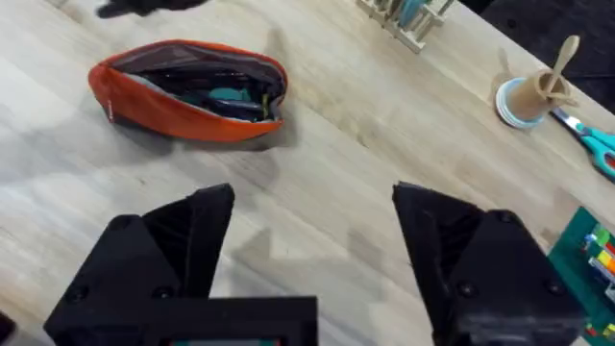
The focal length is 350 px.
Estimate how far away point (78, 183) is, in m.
0.428
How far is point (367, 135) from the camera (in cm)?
51.1
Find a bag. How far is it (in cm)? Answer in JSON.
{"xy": [188, 91], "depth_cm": 44.0}
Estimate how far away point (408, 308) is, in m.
0.472
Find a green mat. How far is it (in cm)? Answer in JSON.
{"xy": [591, 250], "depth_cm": 51.8}
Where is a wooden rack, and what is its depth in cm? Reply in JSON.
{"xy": [404, 19], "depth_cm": 50.9}
